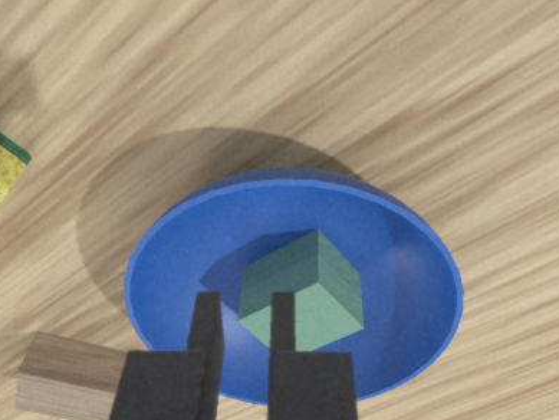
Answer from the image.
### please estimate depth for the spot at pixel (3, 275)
~33.2 cm

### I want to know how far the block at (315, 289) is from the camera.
~26.7 cm

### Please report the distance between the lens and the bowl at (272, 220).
~29.1 cm

